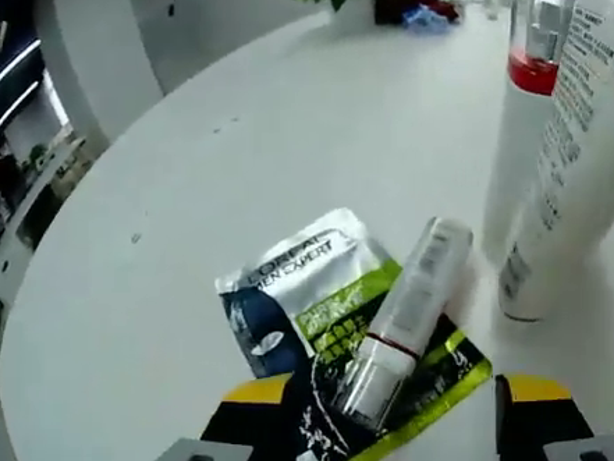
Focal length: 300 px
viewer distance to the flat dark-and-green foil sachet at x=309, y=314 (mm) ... 179
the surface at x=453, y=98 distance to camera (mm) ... 317
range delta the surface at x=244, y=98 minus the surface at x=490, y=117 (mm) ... 232
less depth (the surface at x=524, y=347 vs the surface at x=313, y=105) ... surface at x=524, y=347
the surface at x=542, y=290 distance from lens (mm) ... 84
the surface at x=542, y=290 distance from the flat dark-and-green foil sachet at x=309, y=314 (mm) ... 133
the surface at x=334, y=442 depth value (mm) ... 126
